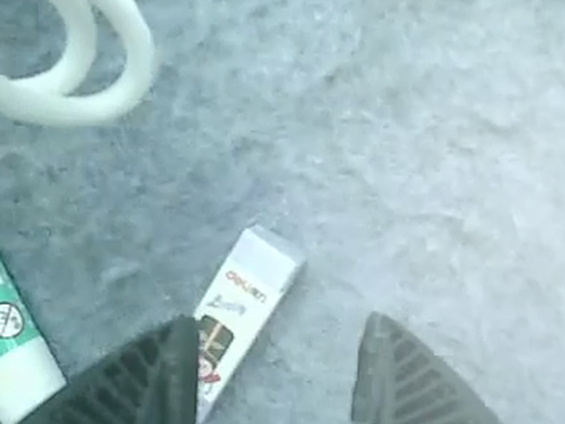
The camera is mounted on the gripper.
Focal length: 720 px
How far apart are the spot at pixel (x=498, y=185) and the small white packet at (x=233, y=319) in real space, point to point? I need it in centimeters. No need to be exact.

Close to 7 cm.

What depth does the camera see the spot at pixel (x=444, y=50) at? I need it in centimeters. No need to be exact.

18 cm.

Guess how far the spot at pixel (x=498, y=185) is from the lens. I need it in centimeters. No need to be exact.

Depth: 18 cm.

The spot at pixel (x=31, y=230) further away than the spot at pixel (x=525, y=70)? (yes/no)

Yes

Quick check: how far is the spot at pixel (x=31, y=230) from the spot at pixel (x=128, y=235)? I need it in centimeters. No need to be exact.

The distance is about 3 cm.

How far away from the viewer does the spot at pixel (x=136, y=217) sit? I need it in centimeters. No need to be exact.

That's 20 cm.

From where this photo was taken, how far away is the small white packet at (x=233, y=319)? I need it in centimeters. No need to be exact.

About 18 cm.

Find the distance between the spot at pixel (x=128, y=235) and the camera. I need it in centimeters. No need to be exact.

I'd say 20 cm.

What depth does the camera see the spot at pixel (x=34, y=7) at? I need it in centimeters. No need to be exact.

The spot at pixel (x=34, y=7) sits about 20 cm away.

